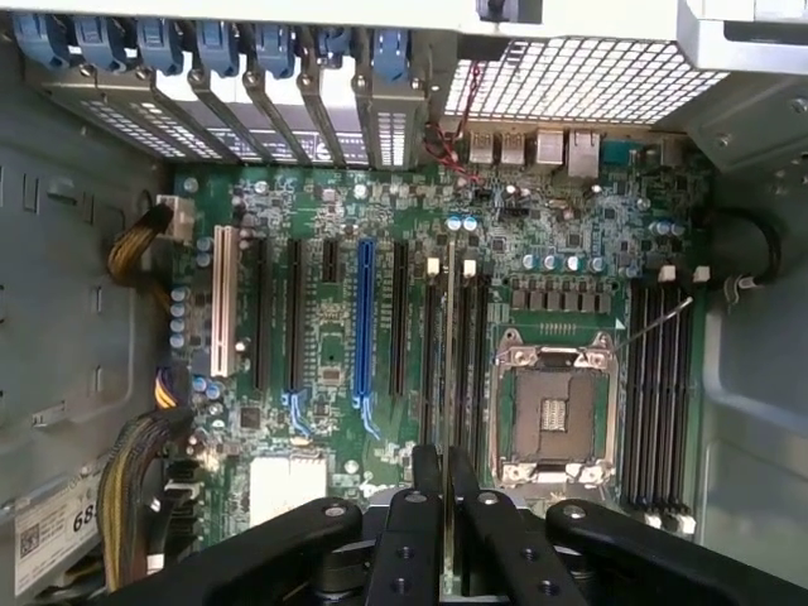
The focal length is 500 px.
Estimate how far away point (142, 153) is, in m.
0.268
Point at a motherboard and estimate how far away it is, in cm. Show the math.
Position in the image: (362, 316)
Edge pixels: (171, 356), (641, 325)
Size in pixels = sqrt((641 - 171)**2 + (356 - 325)**2) = 471 px
Real size ~ 28.1 cm
Depth = focal length * real size / size in pixels = 500 * 28.1 / 471 = 29.8 cm
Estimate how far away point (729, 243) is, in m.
0.282
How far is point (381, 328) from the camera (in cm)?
29.8
